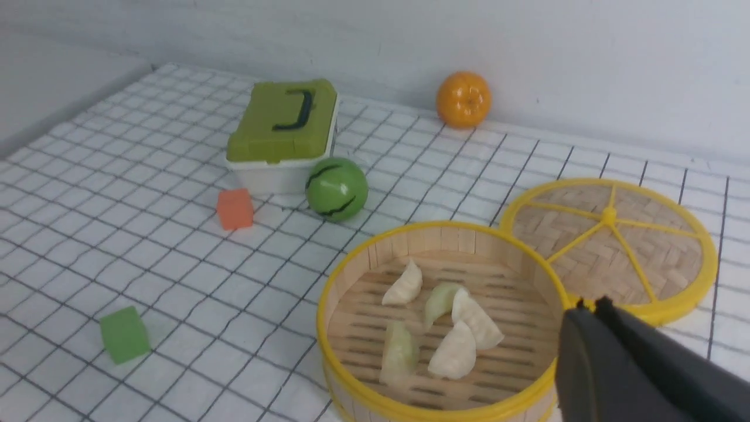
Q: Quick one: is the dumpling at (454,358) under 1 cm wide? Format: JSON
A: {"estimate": false}
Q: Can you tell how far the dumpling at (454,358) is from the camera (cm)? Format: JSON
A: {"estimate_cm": 45.2}
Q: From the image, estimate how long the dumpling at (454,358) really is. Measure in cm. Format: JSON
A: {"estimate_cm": 4.7}
